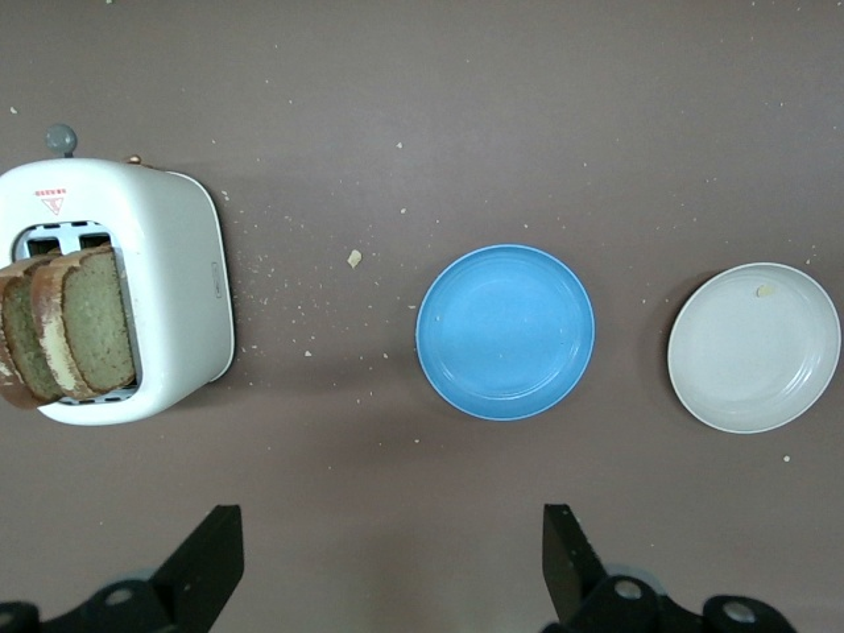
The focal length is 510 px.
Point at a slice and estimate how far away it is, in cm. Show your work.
Position in the image: (77, 303)
Edge pixels: (68, 255), (94, 395)
Span in the image = √((94 − 68)² + (395 − 255)²) = 142 px
Actual span ≈ 10.3 cm
Distance from the camera = focal length × actual span ÷ span in the image = 510 × 10.3 ÷ 142 = 37.0 cm
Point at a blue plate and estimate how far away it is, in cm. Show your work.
Position in the image: (505, 326)
Edge pixels: (417, 332), (594, 332)
Span in the image = 594 − 417 = 177 px
Actual span ≈ 19.8 cm
Distance from the camera = focal length × actual span ÷ span in the image = 510 × 19.8 ÷ 177 = 57.1 cm
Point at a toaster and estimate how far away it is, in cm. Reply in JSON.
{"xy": [69, 205], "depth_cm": 39.9}
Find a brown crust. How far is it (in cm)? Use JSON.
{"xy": [16, 389], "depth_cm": 35.3}
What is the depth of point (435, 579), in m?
0.638
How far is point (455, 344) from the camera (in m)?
0.582
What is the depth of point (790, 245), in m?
0.578
